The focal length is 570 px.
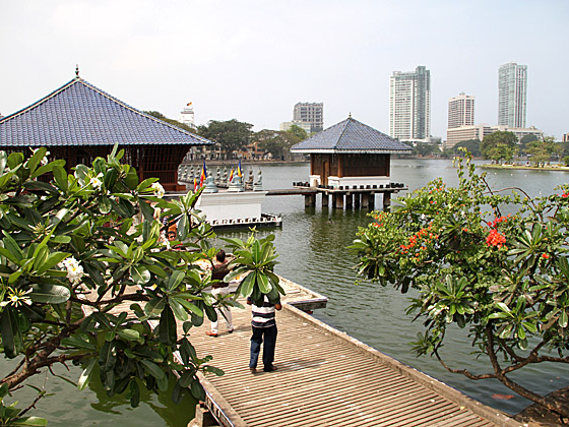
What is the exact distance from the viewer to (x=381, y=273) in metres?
7.37

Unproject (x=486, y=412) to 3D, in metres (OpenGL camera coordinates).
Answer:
(2.25, -2.22, -6.30)

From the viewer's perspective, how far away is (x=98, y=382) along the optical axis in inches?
346

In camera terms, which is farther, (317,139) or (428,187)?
(317,139)

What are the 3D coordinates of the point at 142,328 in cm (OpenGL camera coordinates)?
(-102, -83, -411)

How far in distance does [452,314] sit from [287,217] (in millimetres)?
24253

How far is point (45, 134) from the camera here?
2124 cm

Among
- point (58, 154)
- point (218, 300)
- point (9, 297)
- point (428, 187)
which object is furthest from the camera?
point (58, 154)

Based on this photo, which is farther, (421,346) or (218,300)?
(421,346)

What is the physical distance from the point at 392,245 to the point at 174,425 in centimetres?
381

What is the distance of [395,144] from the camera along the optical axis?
112ft

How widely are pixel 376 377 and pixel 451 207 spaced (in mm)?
2453

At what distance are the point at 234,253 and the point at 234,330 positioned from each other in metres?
4.05

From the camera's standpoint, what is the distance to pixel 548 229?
6.34 metres

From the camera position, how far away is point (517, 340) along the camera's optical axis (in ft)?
21.8

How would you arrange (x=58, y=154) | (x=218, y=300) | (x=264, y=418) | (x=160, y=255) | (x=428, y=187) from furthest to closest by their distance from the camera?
(x=58, y=154) → (x=428, y=187) → (x=264, y=418) → (x=218, y=300) → (x=160, y=255)

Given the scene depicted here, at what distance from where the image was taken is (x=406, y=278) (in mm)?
7563

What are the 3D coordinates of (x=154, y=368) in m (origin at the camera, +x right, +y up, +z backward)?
(-0.89, -1.07, -3.91)

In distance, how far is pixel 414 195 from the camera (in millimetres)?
8488

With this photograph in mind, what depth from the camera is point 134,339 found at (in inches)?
148

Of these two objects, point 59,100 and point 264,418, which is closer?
point 264,418

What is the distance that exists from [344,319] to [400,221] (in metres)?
5.09

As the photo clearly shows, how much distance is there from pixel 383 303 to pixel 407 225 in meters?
6.26
